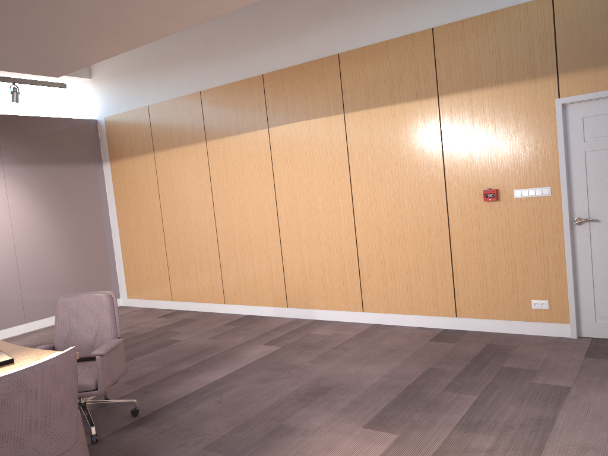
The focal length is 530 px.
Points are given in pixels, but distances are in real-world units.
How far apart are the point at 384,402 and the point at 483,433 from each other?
788 mm

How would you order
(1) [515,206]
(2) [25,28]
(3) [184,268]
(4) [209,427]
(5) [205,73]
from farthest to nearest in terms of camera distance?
(3) [184,268], (5) [205,73], (1) [515,206], (2) [25,28], (4) [209,427]

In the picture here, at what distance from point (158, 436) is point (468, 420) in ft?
6.88

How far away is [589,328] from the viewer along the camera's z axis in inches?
187

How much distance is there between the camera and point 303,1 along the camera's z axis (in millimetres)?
5992

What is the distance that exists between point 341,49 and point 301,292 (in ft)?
9.45

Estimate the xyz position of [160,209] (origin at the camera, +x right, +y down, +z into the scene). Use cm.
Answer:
(-214, -28, 781)

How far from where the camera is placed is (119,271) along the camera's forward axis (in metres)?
8.58

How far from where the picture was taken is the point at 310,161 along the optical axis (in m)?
6.18

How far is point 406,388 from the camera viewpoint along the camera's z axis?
159 inches

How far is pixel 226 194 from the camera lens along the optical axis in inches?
276

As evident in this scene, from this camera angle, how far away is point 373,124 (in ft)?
18.6

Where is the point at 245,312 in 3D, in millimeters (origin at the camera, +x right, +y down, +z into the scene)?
(-787, 1130, 7082)

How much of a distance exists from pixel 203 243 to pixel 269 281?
4.04 feet

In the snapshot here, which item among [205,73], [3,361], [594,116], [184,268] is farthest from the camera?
[184,268]

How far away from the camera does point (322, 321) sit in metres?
6.31

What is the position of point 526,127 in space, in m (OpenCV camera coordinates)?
(2.03, -0.92, 4.80)

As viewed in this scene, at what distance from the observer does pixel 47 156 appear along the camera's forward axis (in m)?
7.74

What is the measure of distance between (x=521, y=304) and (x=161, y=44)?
18.9 feet

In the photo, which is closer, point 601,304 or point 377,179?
point 601,304

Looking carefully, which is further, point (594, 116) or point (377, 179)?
point (377, 179)

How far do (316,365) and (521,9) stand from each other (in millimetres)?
3683

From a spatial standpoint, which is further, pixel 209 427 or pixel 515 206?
pixel 515 206
